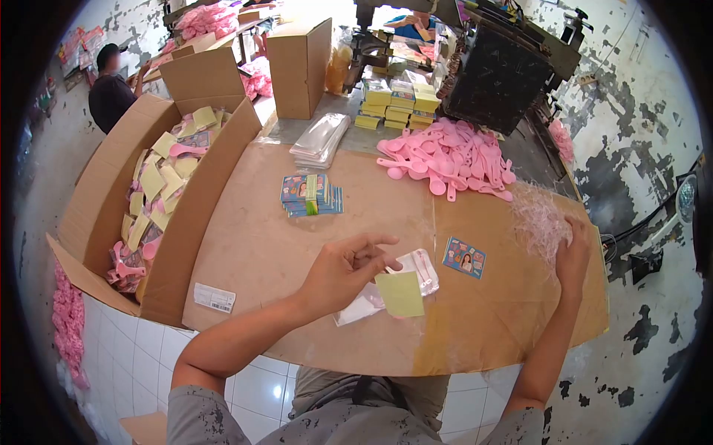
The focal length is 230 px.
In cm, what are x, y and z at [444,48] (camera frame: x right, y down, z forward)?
(22.4, -46.9, 46.3)

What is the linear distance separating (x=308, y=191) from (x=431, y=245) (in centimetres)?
25.9

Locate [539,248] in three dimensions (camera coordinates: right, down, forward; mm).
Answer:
(444, 69, 445)

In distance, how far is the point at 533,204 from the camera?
514mm

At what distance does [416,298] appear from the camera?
1.002 feet

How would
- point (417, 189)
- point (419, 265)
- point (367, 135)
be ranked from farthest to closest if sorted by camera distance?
point (367, 135) > point (417, 189) > point (419, 265)

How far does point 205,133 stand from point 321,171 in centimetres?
32.4

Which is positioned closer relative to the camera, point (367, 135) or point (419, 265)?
point (419, 265)

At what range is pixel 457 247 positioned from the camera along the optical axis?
43.1 cm

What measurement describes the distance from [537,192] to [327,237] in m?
0.621

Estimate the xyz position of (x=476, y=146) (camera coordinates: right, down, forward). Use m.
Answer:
(0.302, -0.197, 0.533)

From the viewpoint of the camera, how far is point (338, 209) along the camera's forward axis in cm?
44.0

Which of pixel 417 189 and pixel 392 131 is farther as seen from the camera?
pixel 392 131

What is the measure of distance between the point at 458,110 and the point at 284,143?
16.99 inches

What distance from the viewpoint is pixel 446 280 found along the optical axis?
0.396 metres

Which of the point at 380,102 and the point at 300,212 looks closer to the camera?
the point at 300,212

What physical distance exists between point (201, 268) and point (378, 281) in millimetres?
339

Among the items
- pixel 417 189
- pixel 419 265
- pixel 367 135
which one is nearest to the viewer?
pixel 419 265

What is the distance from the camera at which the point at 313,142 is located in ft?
1.621

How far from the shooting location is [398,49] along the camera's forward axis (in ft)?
3.188

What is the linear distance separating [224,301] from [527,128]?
1.173m

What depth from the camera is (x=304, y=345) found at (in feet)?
1.064

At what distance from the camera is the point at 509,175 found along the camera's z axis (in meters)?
0.542
